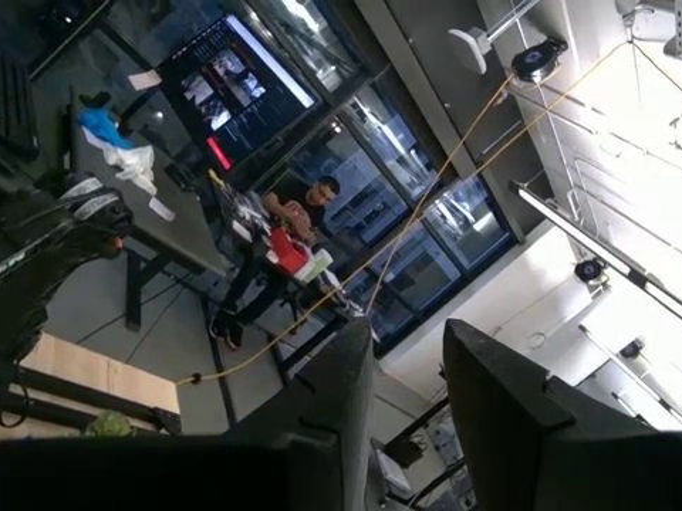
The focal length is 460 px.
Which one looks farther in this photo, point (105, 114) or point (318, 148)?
point (318, 148)

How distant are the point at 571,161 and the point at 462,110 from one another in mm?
1096

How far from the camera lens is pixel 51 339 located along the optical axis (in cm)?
85.1

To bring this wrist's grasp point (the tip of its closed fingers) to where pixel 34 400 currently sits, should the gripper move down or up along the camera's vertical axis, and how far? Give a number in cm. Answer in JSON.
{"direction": "down", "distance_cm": 20.2}

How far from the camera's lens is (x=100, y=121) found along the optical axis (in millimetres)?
1266

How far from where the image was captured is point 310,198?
11.335 ft

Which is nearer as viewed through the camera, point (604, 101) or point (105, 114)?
point (105, 114)

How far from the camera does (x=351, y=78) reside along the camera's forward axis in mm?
3522

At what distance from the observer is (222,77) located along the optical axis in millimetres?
1306

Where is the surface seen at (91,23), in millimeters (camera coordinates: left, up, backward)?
(1632, 1525, -3104)

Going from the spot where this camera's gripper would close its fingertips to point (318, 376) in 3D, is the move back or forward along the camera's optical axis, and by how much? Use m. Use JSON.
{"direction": "back", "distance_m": 0.033}

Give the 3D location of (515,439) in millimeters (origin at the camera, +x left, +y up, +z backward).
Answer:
(-25, -27, -65)

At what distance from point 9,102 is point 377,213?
3055 millimetres

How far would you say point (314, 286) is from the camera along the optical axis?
9.893ft

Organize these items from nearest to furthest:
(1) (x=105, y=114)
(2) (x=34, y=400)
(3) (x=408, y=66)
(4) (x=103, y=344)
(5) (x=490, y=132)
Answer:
(2) (x=34, y=400)
(1) (x=105, y=114)
(4) (x=103, y=344)
(3) (x=408, y=66)
(5) (x=490, y=132)

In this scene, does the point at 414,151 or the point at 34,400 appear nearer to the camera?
the point at 34,400

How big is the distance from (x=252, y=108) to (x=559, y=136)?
11.136 ft

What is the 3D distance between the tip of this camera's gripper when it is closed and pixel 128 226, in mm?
469

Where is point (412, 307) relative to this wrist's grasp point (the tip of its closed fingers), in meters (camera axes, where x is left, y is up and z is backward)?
(-0.749, -0.530, -4.732)

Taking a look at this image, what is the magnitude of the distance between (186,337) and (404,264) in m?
2.382

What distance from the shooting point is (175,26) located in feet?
10.609

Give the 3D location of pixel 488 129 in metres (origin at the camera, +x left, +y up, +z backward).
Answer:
(-1.299, 1.108, -3.971)

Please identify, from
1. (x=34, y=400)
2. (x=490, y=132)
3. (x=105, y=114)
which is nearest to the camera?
(x=34, y=400)

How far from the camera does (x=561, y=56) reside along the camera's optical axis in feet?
10.037

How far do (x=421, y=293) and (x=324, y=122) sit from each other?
2.105m

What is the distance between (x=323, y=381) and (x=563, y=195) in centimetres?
488.6

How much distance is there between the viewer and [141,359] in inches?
92.61
